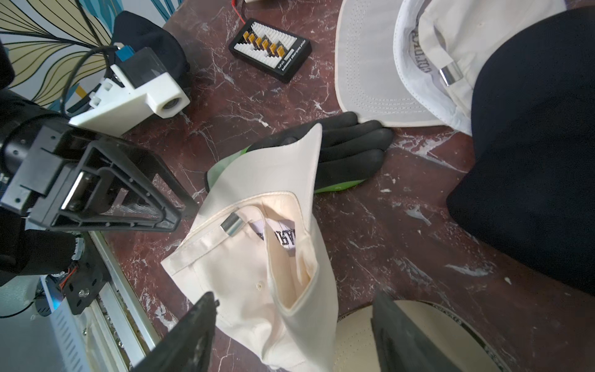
How far is the glove from the closed-fingertip point along each camera axis (x right, y down, z forward)? Report x, y, z in inches, measured from the fingertips.
Answer:
(2.8, -3.6, 5.9)
